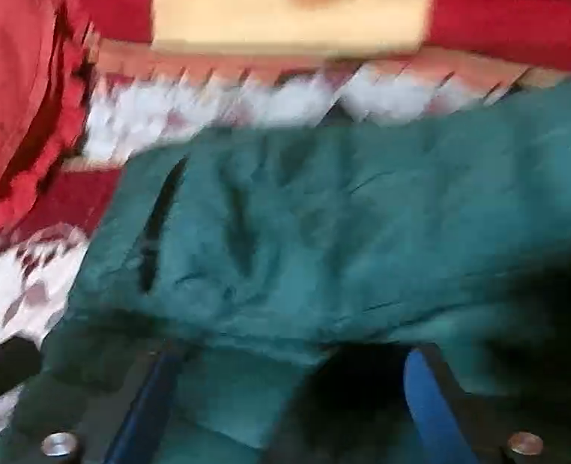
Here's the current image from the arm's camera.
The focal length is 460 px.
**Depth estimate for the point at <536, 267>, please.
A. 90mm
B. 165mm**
B

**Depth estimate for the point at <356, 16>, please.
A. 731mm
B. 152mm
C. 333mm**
C

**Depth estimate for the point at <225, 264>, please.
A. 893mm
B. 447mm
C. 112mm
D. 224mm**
D

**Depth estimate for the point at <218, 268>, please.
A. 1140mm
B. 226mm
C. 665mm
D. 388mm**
B

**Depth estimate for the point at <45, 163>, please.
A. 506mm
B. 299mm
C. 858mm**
A

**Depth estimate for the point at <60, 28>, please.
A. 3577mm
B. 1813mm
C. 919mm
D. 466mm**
D

